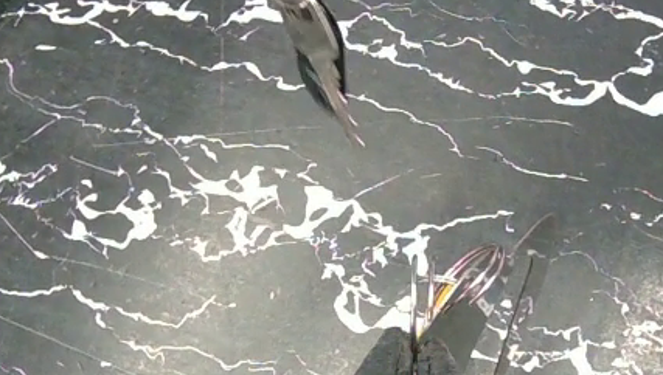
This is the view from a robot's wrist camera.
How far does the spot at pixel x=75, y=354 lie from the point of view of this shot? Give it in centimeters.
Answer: 30.1 cm
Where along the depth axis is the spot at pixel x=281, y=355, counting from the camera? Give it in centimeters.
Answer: 28.7 cm
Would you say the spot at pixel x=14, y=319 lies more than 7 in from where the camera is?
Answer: Yep
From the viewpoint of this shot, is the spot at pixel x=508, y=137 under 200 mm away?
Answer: Nope
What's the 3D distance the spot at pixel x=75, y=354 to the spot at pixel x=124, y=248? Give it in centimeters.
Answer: 5.1 cm
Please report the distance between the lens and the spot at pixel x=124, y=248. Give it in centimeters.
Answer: 32.0 cm
